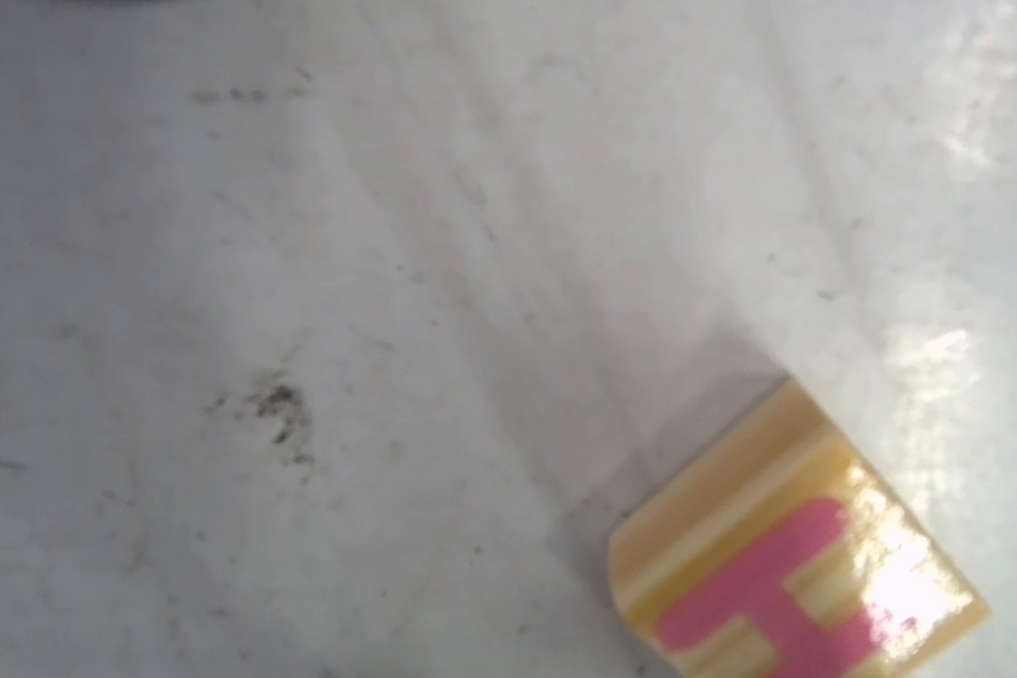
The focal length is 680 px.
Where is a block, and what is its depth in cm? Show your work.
Position in the image: (780, 578)
Opposite edges: (683, 674), (892, 493)
Size in pixels = sqrt((892 - 683)^2 + (674 - 493)^2) = 276 px
True size ≈ 2.9 cm
Distance from the camera = focal length * true size / size in pixels = 680 * 2.9 / 276 = 7.1 cm
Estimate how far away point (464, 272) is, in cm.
7.5
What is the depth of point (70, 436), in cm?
8.2
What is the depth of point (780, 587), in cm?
7.1
